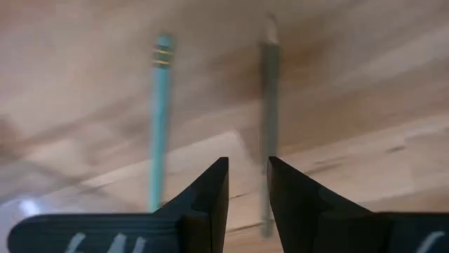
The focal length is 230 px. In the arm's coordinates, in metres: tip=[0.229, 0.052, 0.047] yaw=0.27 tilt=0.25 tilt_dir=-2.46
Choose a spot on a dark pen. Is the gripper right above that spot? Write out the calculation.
Dark pen: at (270, 105)
Where the gripper would land: (263, 118)
Offset right in the image ≈ 0.005 m
Offset up in the image ≈ 0.009 m
Image right, in the arm's axes = (cos(yaw), sin(yaw)) = (cos(0.27), sin(0.27)) = (0.964, 0.267)
Image up, in the arm's axes = (-sin(yaw), cos(yaw)) = (-0.267, 0.964)
Move = offset right × image right + offset up × image up = 0.005 × (0.964, 0.267) + 0.009 × (-0.267, 0.964) = (0.002, 0.010) m
Target = tip + move = (0.229, 0.052) + (0.002, 0.010) = (0.231, 0.062) m
Length of the move = √(0.002² + 0.010²) = 0.010 m
Lined up (within 0.02 m)? 0.010 < 0.02, so yes
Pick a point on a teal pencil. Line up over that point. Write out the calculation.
Teal pencil: at (161, 112)
Where the gripper would land: (263, 118)
Offset right in the image ≈ -0.077 m
Offset up in the image ≈ -0.001 m
Image right, in the arm's axes = (cos(yaw), sin(yaw)) = (cos(0.27), sin(0.27)) = (0.964, 0.267)
Image up, in the arm's axes = (-sin(yaw), cos(yaw)) = (-0.267, 0.964)
Move = offset right × image right + offset up × image up = -0.077 × (0.964, 0.267) + (-0.001) × (-0.267, 0.964) = (-0.074, -0.022) m
Target = tip + move = (0.229, 0.052) + (-0.074, -0.022) = (0.155, 0.030) m
Length of the move = √((-0.074)² + (-0.022)²) = 0.077 m
Lined up already (within 0.02 m)? 0.077 ≥ 0.02, so no
